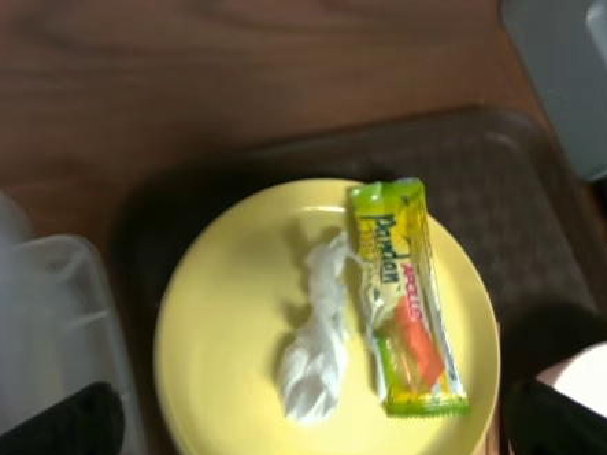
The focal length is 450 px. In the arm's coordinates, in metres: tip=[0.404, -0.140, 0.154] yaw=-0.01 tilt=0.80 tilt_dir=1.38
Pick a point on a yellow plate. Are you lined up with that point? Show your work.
Yellow plate: at (233, 313)
Going straight down, the gripper lands at: (257, 400)
Offset right in the picture ≈ -0.015 m
Offset up in the picture ≈ 0.046 m
Picture right, in the arm's axes = (cos(yaw), sin(yaw)) = (cos(-0.01), sin(-0.01)) = (1.000, -0.010)
Picture up, in the arm's axes = (-sin(yaw), cos(yaw)) = (0.010, 1.000)
Move = offset right × picture right + offset up × picture up = -0.015 × (1.000, -0.010) + 0.046 × (0.010, 1.000) = (-0.015, 0.046) m
Goal = tip + move = (0.404, -0.140) + (-0.015, 0.046) = (0.389, -0.094) m
Length of the move = √((-0.015)² + 0.046²) = 0.048 m
Lined up (within 0.02 m)? 0.048 ≥ 0.02, so no
